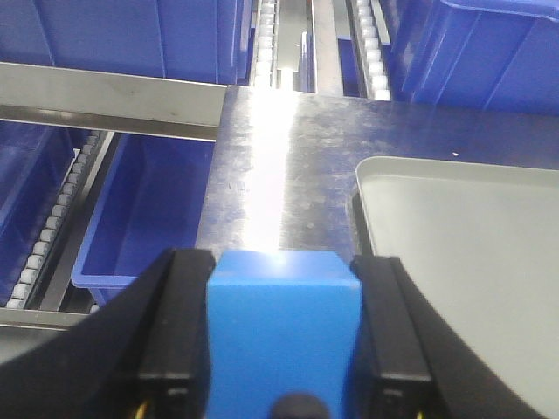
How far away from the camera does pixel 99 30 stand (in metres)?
0.51

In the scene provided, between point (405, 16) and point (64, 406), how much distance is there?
627mm

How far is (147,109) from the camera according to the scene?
600 millimetres

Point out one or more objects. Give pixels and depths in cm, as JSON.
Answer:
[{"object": "tray", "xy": [472, 253], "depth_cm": 35.6}, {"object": "blue block", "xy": [284, 324], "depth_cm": 9.6}, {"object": "shelf", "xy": [114, 99], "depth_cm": 59.0}, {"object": "steel table", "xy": [279, 175], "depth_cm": 41.9}]

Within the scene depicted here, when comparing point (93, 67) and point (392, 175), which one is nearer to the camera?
point (392, 175)

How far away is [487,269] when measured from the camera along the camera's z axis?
1.134 feet

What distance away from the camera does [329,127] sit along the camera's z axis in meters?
0.49

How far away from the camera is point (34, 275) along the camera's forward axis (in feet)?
3.36

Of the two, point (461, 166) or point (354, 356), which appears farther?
point (461, 166)

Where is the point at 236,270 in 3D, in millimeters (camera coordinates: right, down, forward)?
(-8, 19, 104)

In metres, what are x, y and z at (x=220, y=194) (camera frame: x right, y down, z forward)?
(-0.043, 0.004, 0.390)

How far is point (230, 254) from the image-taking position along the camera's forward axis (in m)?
0.12

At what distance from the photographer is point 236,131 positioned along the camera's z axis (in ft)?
1.54

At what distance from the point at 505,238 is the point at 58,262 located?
1008 mm

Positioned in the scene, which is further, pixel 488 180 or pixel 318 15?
pixel 318 15

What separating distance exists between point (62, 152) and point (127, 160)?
22.4 cm

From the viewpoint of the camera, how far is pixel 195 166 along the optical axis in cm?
126.2

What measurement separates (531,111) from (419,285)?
37.0 cm
